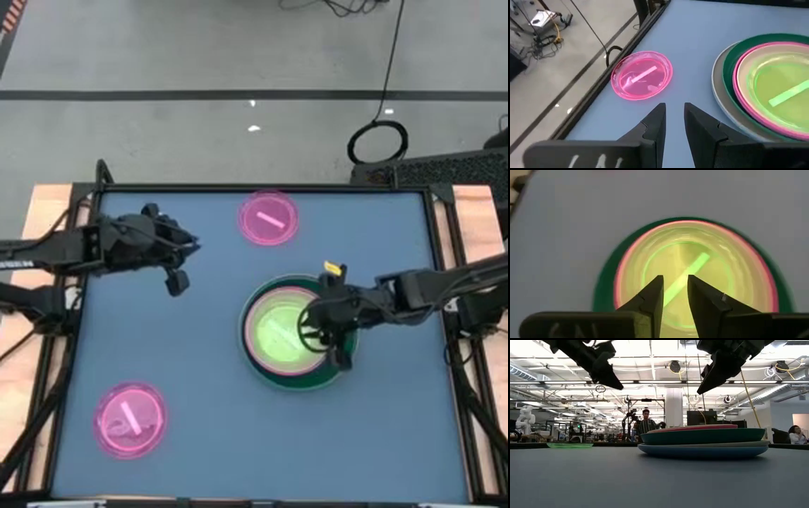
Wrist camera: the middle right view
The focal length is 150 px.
**How far is the fingertip position from the small translucent green plate at (697, 271)?**
about 113 mm

